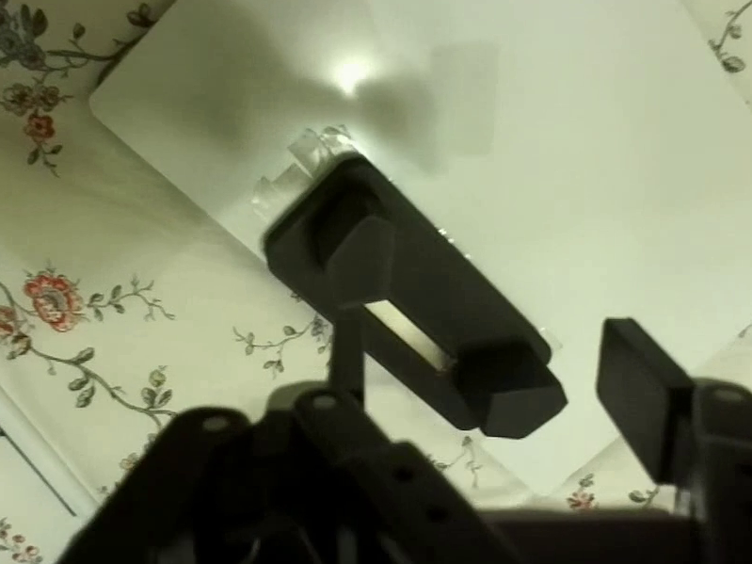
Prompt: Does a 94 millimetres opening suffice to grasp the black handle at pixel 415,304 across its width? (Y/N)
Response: Y

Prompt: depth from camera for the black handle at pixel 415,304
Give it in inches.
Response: about 12.4 inches

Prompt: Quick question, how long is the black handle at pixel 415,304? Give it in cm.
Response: about 14.8 centimetres

